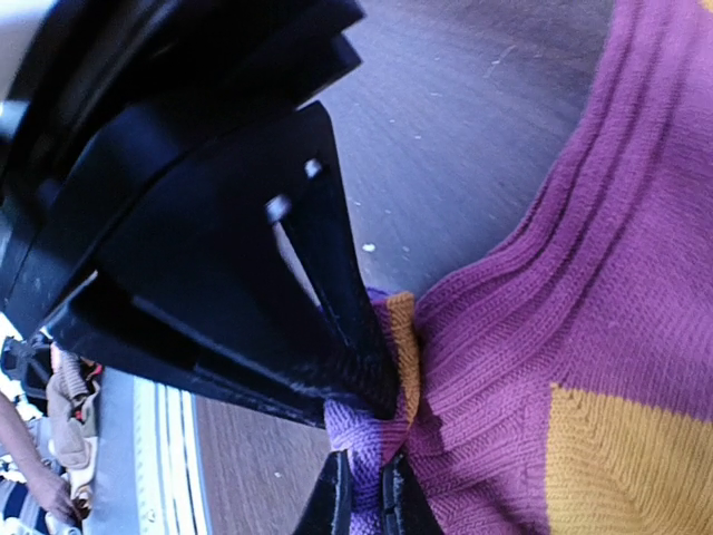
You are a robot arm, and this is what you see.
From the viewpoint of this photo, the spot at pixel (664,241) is 6.4 centimeters away.
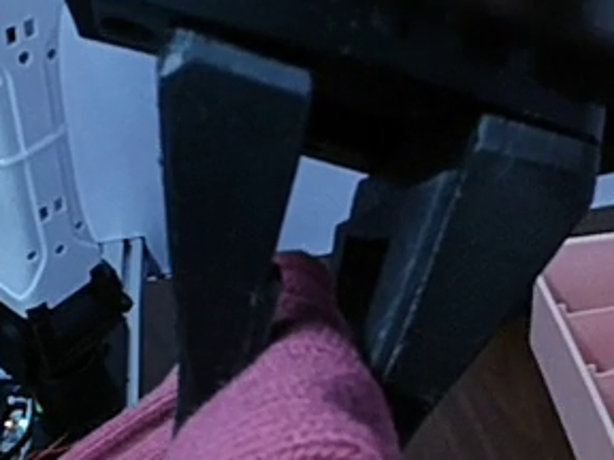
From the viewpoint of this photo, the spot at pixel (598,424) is 39.6 centimeters away.
